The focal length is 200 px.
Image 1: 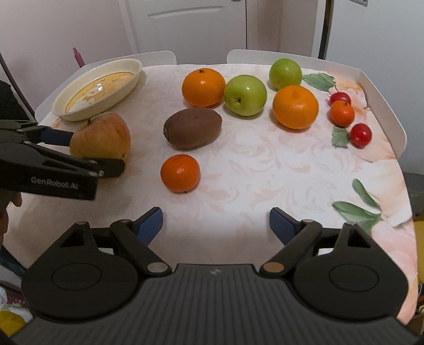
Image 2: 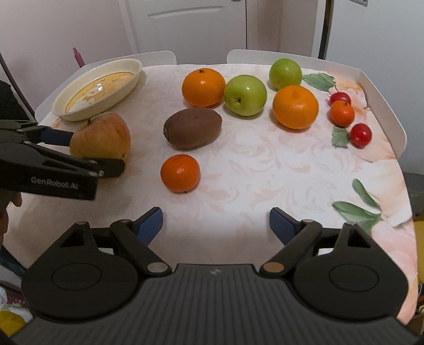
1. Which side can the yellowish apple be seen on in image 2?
Left.
